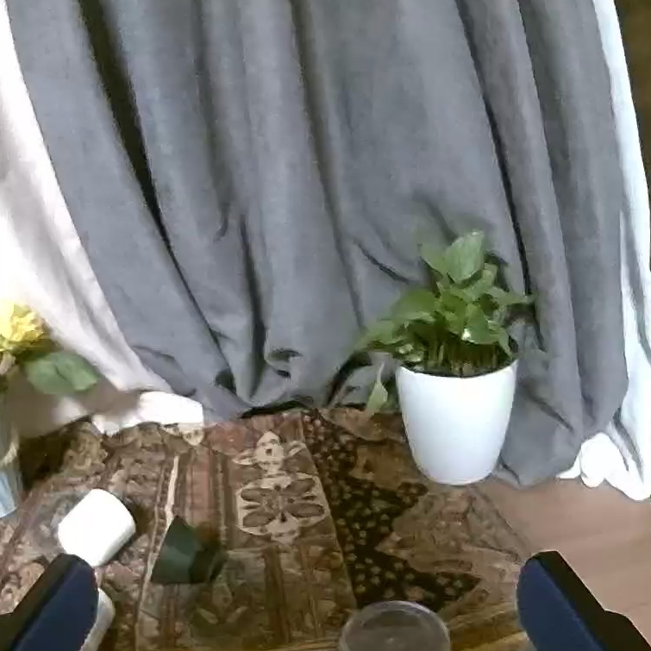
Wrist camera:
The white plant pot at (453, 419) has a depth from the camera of 21.7 in.
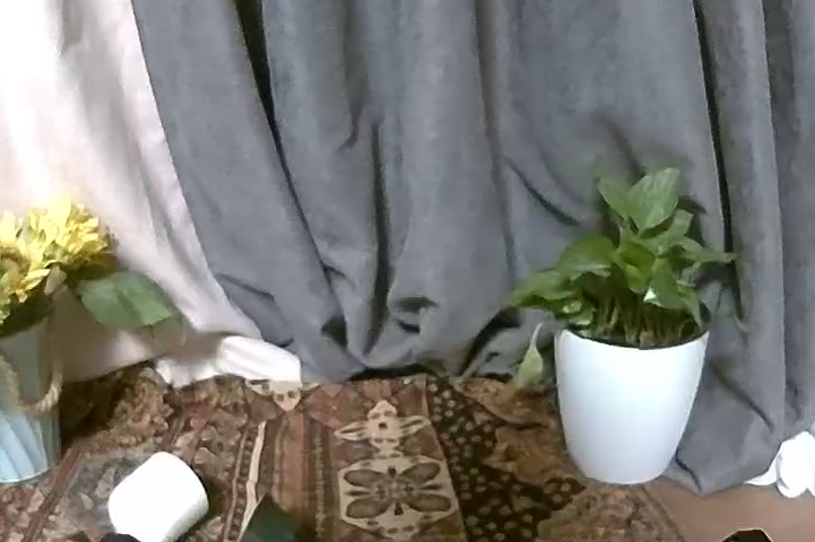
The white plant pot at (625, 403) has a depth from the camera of 22.6 in.
